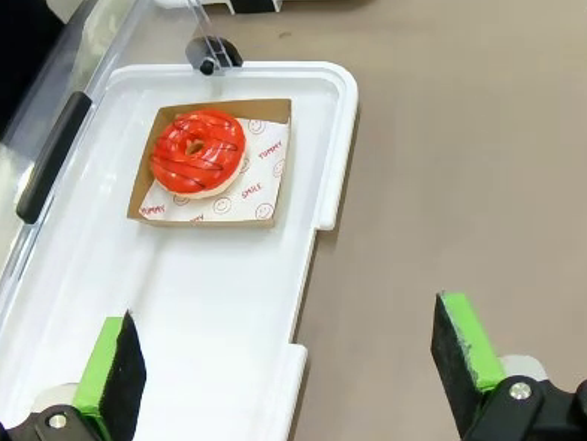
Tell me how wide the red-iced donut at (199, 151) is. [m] 0.087 m
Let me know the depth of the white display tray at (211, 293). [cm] 45.0 cm
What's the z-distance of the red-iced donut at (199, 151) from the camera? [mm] 500 mm
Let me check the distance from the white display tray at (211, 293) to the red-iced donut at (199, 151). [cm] 13.2 cm
